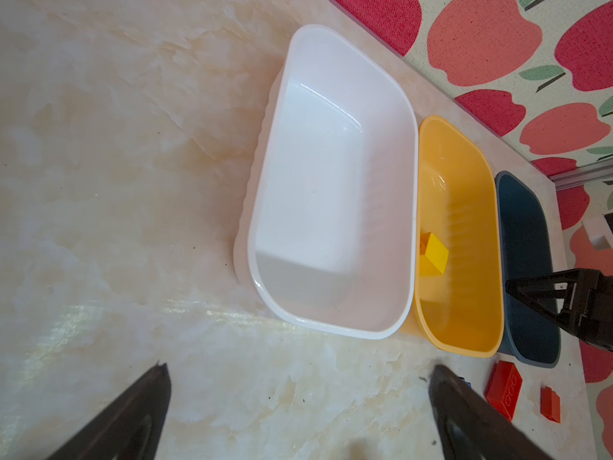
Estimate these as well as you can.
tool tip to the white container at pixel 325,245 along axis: 7.2 in
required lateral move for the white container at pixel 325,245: Right
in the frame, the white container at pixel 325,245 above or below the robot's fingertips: Above
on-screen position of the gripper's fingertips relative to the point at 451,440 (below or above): Above
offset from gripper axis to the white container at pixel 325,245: 1.2 in right and 2.4 in down
